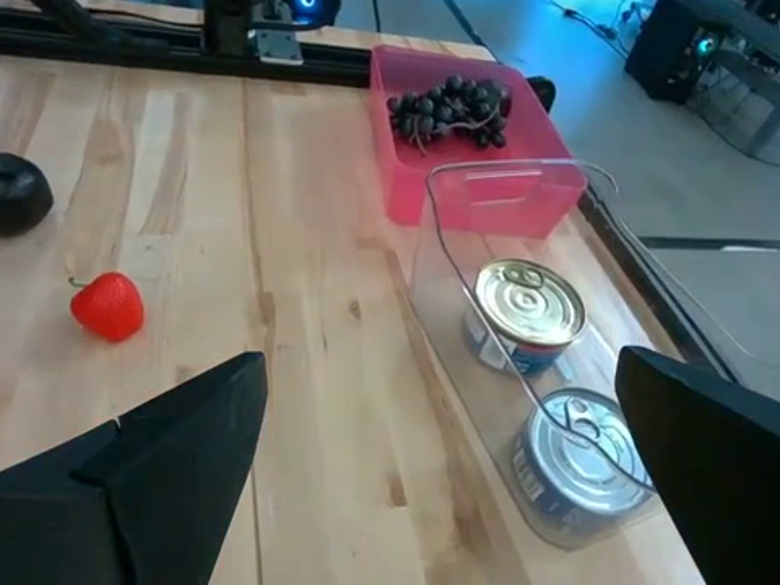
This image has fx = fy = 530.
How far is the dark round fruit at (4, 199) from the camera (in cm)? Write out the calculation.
Real size ≈ 5.9 cm
Opposite edges: (4, 153), (4, 236)
Apparent size = 236 - 153 = 83 px
Depth = focal length * real size / apparent size = 530 * 5.9 / 83 = 37.7 cm
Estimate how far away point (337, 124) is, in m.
0.60
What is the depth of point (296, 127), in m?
0.57
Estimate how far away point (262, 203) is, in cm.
47.3
